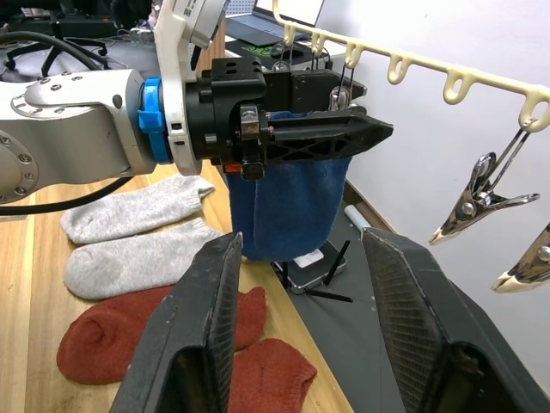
The camera is separated from point <95, 112> by 174 mm.
Of the pair point <8, 151> and point <305, 278>, the one farther out is point <305, 278>.
In this photo, of point <176, 181> and point <296, 132>, the more distant one is point <176, 181>.
Of point <534, 93> and point <110, 122>, the one with the larger depth is point <110, 122>.
